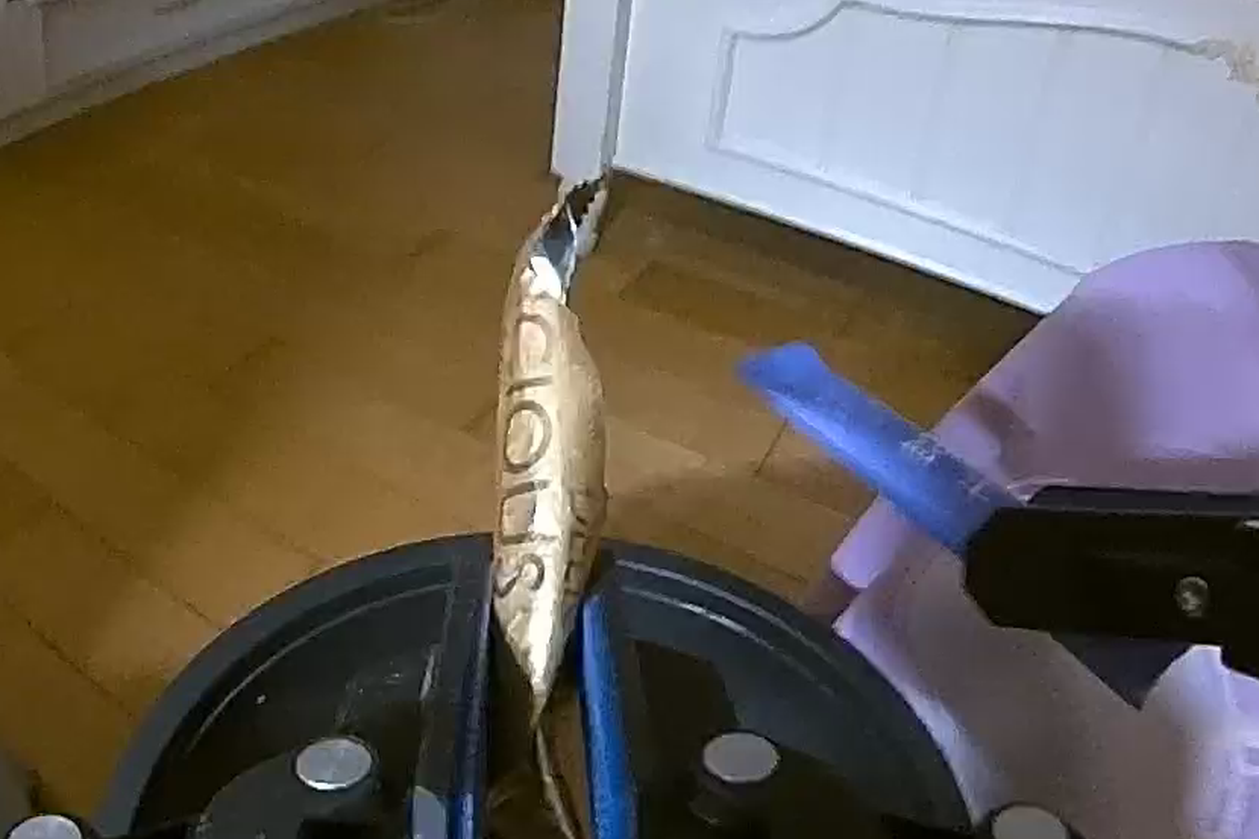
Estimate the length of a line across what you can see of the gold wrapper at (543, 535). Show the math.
Physical size ≈ 1.2 cm
Edges: (495, 534), (601, 538)
Apparent size = √((601 − 495)² + (538 − 534)²) = 106 px
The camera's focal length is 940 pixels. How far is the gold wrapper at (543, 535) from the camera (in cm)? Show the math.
Distance from the camera = focal length × physical size ÷ apparent size = 940 × 1.2 ÷ 106 = 10.6 cm
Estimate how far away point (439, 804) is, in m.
0.07
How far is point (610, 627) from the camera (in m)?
0.10
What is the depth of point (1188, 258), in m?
0.36
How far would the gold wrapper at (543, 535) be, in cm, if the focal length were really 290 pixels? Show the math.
Distance from the camera = focal length × physical size ÷ apparent size = 290 × 1.2 ÷ 106 = 3.3 cm
